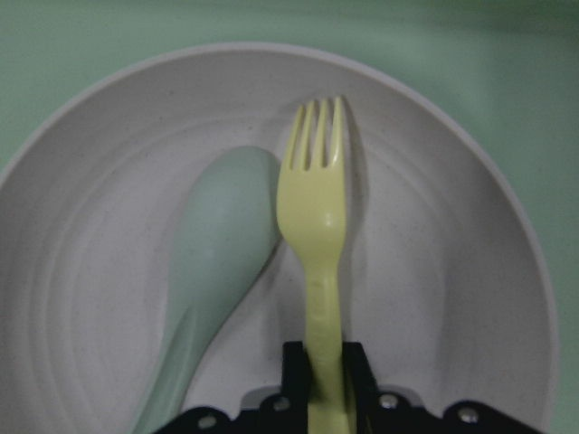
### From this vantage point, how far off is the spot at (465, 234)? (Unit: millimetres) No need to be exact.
~147 millimeters

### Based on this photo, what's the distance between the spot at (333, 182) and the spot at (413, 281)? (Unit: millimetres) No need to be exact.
~50 millimeters

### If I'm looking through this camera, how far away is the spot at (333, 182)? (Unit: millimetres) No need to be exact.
~145 millimeters

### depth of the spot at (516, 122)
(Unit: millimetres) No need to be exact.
~158 millimeters

